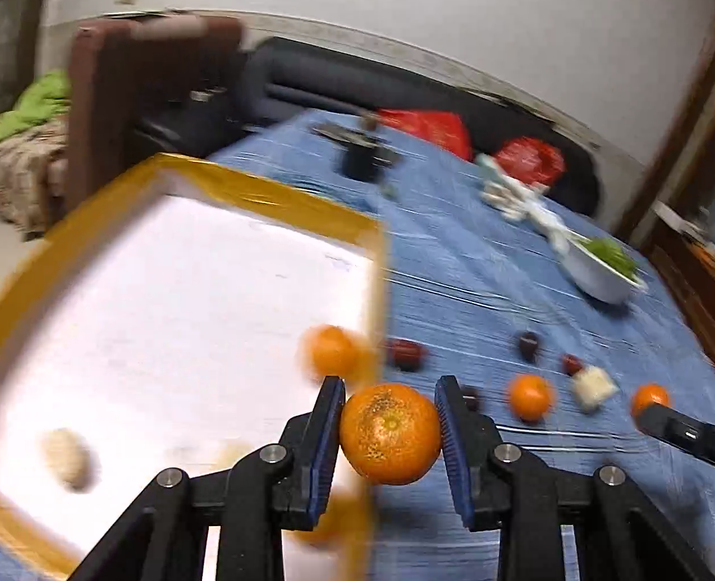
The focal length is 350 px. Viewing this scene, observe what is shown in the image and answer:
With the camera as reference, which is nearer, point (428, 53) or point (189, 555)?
point (189, 555)

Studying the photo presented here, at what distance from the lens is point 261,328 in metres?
0.235

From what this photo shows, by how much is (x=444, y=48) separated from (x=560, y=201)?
916 mm

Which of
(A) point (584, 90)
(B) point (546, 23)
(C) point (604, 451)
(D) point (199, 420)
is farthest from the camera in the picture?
(A) point (584, 90)

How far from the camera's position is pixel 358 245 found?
1.076 ft

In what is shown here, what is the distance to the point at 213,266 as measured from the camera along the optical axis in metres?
0.262

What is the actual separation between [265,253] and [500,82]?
1655mm

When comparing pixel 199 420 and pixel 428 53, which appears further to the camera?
pixel 428 53

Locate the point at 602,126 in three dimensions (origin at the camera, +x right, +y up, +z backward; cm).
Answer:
(126.4, 88.1, -137.5)

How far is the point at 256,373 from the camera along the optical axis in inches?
8.18

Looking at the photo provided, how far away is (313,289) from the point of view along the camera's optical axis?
0.281m

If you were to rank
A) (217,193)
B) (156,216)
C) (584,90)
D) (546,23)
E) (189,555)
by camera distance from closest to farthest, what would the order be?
(189,555) < (156,216) < (217,193) < (546,23) < (584,90)

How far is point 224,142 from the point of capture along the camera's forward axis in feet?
4.080

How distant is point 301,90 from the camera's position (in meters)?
1.349

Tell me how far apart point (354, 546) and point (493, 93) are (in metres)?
1.816

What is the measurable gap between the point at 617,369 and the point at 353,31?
1.740 meters

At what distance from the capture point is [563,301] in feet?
1.272

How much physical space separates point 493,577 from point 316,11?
6.433 feet

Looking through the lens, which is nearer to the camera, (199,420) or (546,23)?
(199,420)

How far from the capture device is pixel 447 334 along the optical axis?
29.1 centimetres

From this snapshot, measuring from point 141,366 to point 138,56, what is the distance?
125.6 centimetres

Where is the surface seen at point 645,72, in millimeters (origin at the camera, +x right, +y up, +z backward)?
(1480, 1182, -1108)

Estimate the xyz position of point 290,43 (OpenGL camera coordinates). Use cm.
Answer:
(-34.0, 114.7, -133.1)
